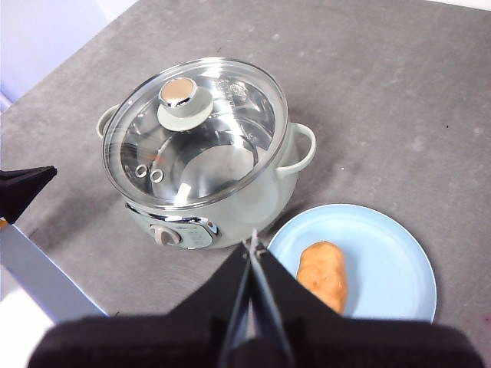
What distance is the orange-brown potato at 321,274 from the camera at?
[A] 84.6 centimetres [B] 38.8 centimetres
B
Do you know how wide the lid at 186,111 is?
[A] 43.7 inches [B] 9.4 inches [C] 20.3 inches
B
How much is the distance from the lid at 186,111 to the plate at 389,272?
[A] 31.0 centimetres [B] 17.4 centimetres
A
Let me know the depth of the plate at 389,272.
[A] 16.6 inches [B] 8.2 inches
A
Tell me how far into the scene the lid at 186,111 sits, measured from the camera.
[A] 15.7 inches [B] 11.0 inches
A
